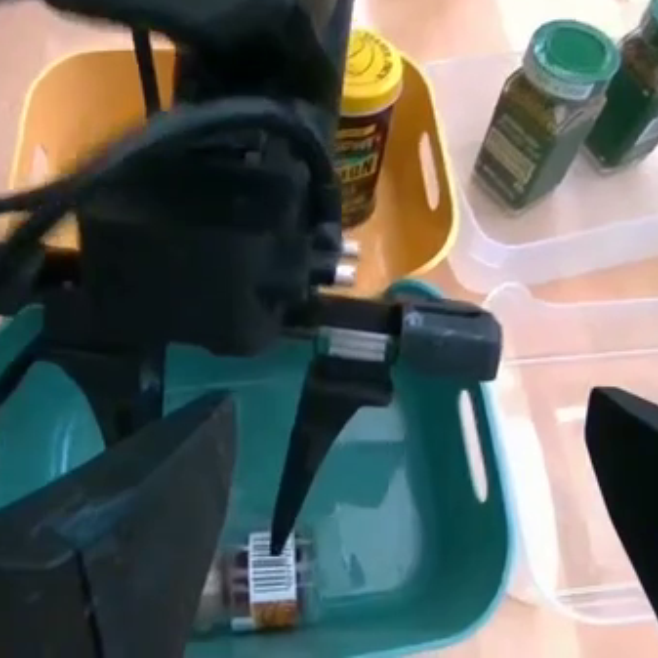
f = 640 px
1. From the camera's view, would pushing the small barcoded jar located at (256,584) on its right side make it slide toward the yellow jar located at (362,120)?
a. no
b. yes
a
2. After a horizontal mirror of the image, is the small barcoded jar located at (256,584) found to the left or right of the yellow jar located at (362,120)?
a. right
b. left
a
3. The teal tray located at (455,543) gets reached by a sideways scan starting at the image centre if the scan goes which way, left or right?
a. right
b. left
a
